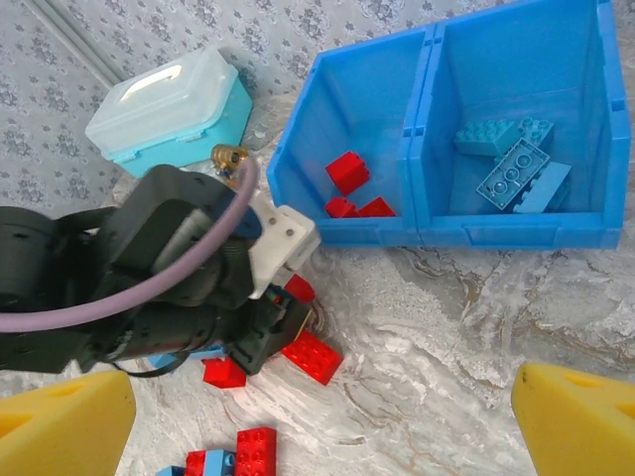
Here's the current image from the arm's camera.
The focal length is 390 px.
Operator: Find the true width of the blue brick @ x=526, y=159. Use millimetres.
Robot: 35 millimetres
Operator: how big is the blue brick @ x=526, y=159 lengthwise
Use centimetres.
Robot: 6.6 centimetres
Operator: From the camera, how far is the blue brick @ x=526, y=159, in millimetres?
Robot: 372 millimetres
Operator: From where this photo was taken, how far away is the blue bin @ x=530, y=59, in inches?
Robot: 16.4 inches
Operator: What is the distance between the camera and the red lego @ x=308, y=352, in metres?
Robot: 0.375 metres
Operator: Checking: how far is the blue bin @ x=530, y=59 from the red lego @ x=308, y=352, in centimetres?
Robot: 39.1 centimetres
